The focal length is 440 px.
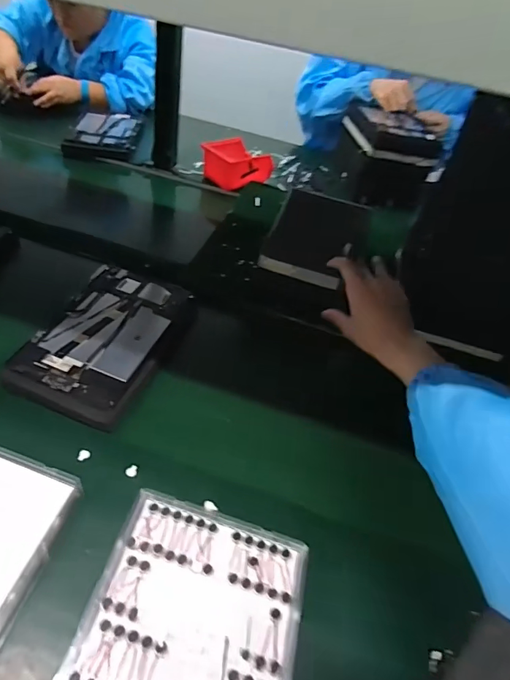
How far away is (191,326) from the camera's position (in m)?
0.635

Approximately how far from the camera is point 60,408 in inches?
19.40

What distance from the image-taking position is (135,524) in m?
0.409

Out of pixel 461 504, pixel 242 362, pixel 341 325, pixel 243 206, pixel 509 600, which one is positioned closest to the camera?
pixel 509 600

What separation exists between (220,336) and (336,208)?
12.83 inches

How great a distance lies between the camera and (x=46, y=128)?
1.145 meters

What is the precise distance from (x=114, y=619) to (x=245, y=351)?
1.298 ft

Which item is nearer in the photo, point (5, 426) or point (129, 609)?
point (129, 609)

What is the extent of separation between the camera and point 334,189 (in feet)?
3.429

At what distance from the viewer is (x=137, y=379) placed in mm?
540

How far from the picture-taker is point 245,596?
388mm

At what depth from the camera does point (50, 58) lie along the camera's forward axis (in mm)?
1129

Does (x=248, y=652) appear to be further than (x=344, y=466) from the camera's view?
No

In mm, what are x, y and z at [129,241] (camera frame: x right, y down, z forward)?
(-428, -337, 1441)

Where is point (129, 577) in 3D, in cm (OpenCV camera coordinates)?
(-11.0, 20.5, 37.9)

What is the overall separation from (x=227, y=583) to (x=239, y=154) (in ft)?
2.791

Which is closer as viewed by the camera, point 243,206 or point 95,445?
point 95,445

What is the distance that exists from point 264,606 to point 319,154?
117.5 cm

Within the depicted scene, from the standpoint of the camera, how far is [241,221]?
0.835 meters

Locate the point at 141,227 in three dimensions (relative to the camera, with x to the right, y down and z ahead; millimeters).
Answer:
(-384, -380, 1433)

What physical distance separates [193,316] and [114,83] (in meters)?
0.818

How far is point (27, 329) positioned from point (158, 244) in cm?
57.4

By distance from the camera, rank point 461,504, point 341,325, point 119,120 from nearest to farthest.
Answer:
1. point 461,504
2. point 341,325
3. point 119,120
